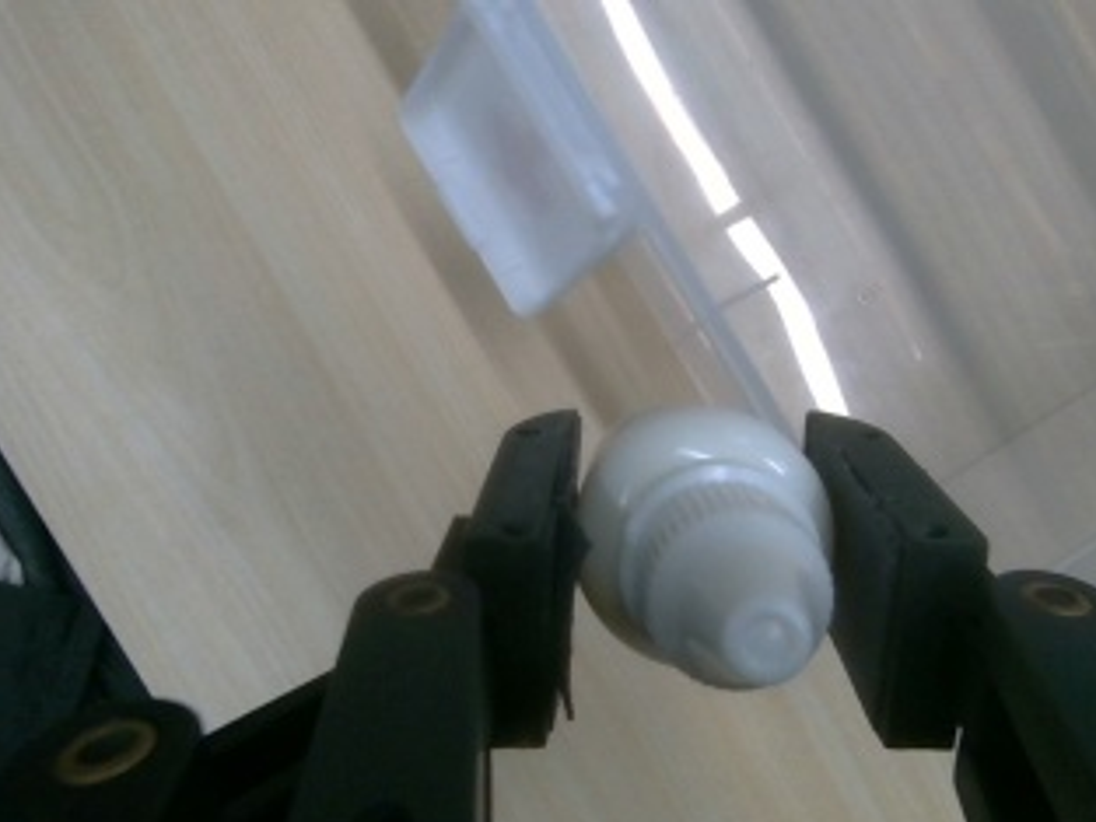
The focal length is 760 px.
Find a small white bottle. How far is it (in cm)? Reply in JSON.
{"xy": [705, 512], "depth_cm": 7.8}
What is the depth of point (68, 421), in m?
0.257
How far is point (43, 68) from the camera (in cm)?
25.5
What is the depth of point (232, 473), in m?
0.261
